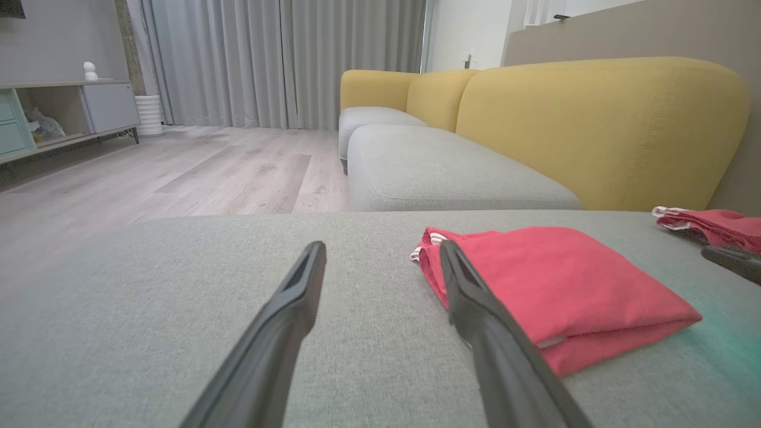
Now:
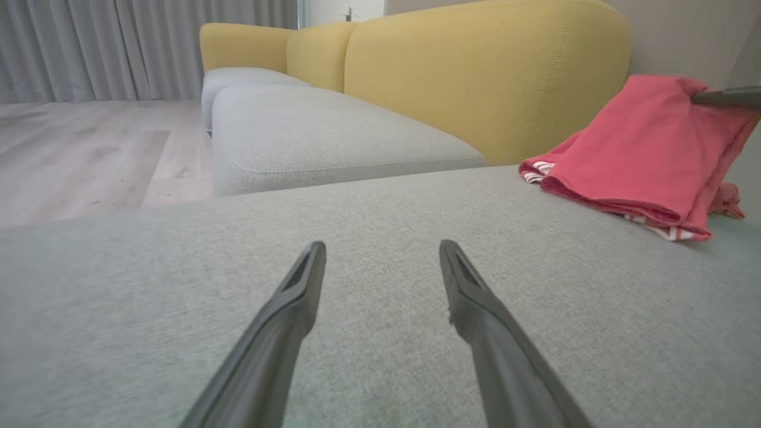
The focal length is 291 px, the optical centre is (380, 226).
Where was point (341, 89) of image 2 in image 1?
[453, 129]
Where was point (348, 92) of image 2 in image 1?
[458, 132]
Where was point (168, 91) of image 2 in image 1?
[310, 122]
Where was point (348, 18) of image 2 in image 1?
[467, 64]
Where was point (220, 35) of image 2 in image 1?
[357, 80]
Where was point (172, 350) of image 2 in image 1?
[377, 271]
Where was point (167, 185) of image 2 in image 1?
[309, 198]
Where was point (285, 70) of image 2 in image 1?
[405, 109]
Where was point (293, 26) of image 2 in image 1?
[416, 69]
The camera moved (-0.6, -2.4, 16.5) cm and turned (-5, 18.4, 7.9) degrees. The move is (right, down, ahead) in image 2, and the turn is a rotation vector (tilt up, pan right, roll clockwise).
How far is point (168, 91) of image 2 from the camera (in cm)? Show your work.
Match in image 1: (310, 122)
Lens distortion: small
Without the rotation = (310, 122) rotated by (5, -18.4, -7.9) degrees = (174, 93)
Shift in x = 174 - 168 = 6 px, too small to triangulate
Depth ≈ 270.1 cm
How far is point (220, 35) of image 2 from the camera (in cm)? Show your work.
Match in image 1: (357, 80)
Lens distortion: small
Without the rotation = (357, 80) rotated by (5, -18.4, -7.9) degrees = (227, 42)
Shift in x = 227 - 220 = 7 px, too small to triangulate
Depth ≈ 206.2 cm
